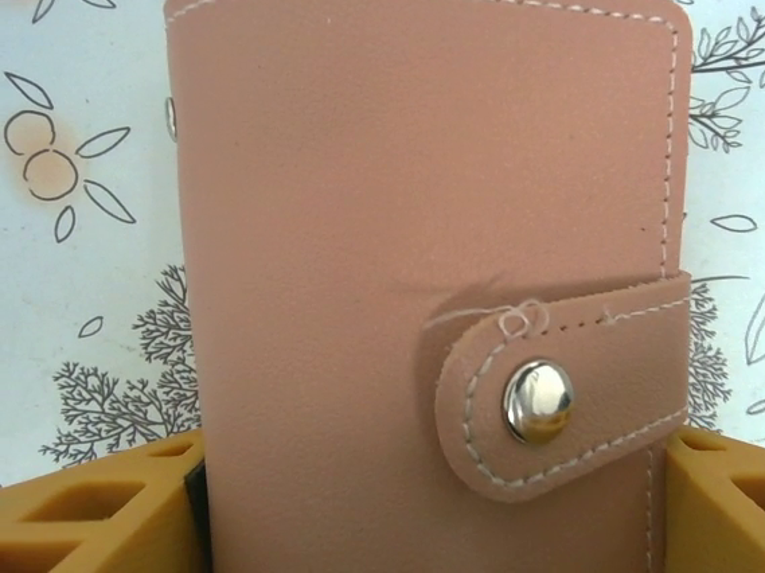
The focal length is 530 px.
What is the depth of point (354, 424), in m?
0.061
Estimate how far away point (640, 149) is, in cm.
7.0
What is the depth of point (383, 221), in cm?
6.0
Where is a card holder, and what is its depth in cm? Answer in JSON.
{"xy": [405, 197], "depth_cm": 6.1}
